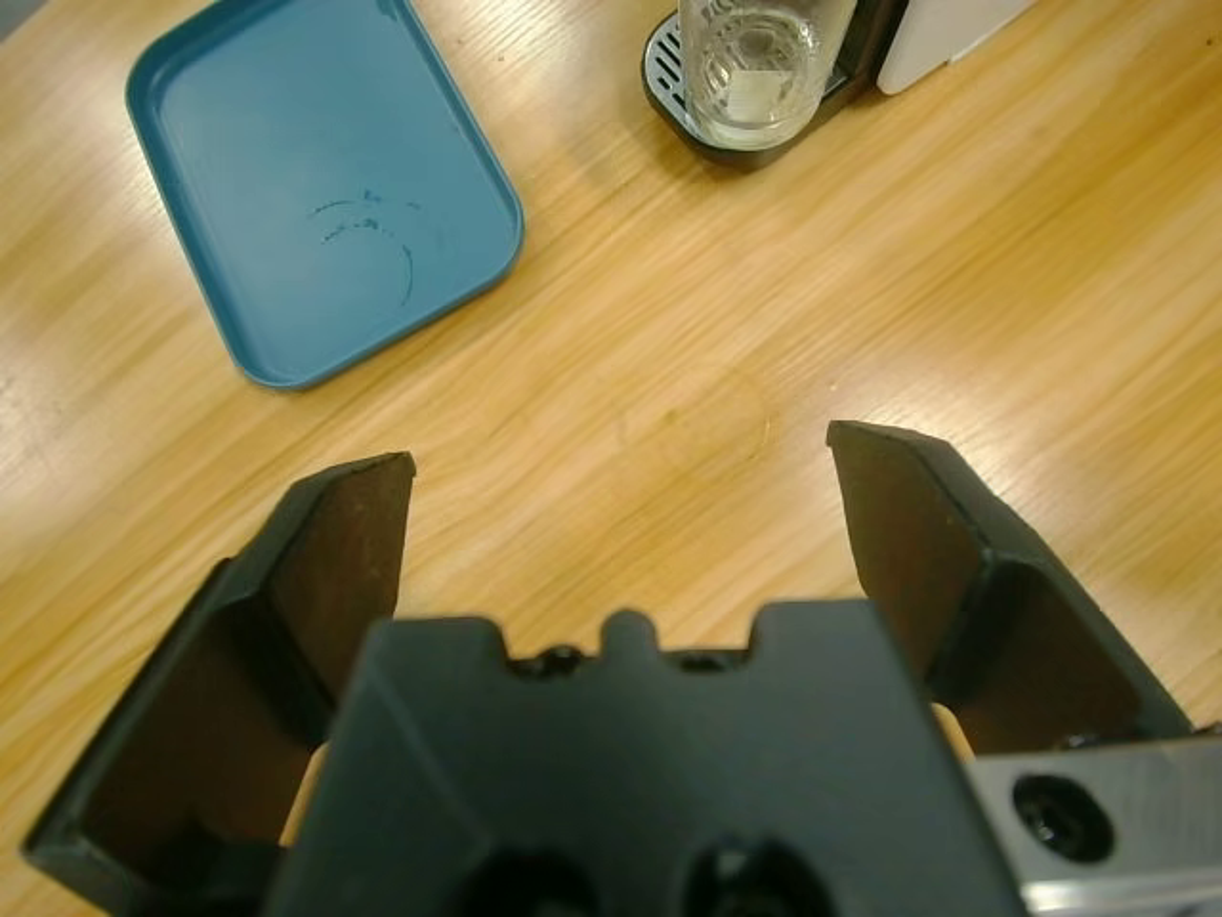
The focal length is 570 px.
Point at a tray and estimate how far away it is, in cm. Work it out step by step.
Location: (327, 182)
Edges: (180, 241), (456, 88)
Apparent span = √((456 - 180)² + (241 - 88)²) = 316 px
Real span ≈ 17.1 cm
Depth = focal length × real span / apparent span = 570 × 17.1 / 316 = 30.8 cm
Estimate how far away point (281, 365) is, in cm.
30.2
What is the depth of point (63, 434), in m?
0.310
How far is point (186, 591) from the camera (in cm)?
29.5
